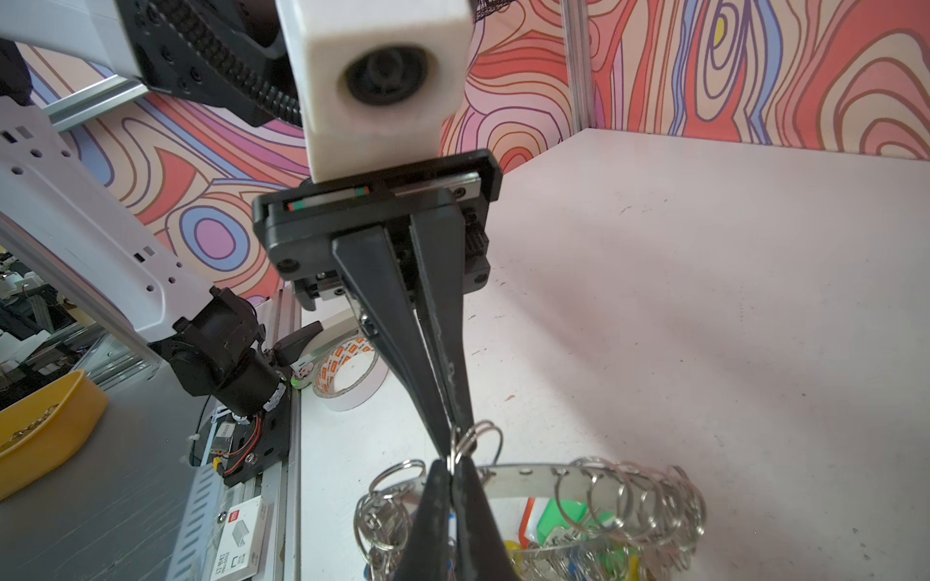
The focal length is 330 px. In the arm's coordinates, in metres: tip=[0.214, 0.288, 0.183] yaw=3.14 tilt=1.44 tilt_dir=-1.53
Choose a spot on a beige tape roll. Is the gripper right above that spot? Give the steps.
Beige tape roll: at (353, 368)
Where the gripper would land: below the image
Error right in the image: about -0.174 m
Error up in the image: about 0.229 m
Image right, in the arm's axes = (cos(yaw), sin(yaw)) = (cos(3.14), sin(3.14)) = (-1.000, 0.002)
Image up, in the arm's axes = (-sin(yaw), cos(yaw)) = (-0.002, -1.000)
Move = error right * image right + error up * image up = -0.174 * (-1.000, 0.002) + 0.229 * (-0.002, -1.000) = (0.174, -0.229) m
Target = tip + move = (0.214, 0.288) + (0.174, -0.229) = (0.388, 0.059) m
Distance to move = sqrt(0.174^2 + (-0.229)^2) = 0.288 m
Lined up (within 0.02 m)? 0.288 >= 0.02, so no
